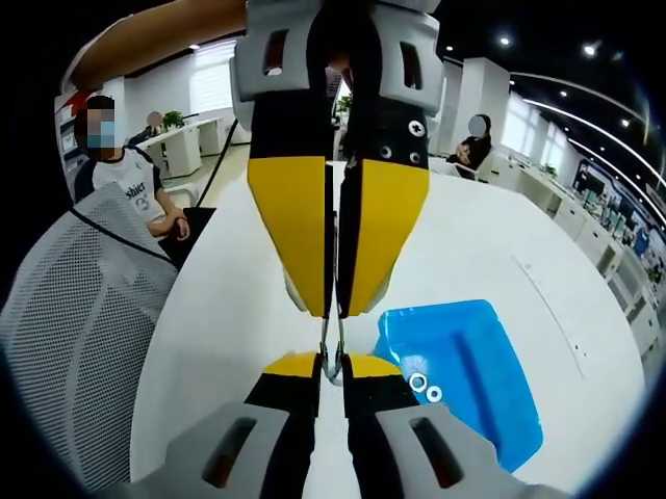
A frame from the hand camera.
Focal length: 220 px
Operator: Compared with the container near x=480, y=385, is the surface at x=225, y=112 farther from the camera?
Robot: Yes
Operator: Guess how far the surface at x=221, y=175 is from the lens. No need to be exact.
Robot: 2.6 meters
Operator: From where this photo was taken, how far away is the surface at x=472, y=101? No need to be exact.
Robot: 2.7 meters
Operator: i need the depth for the surface at x=460, y=93
No need to be exact.
Robot: 2.8 meters
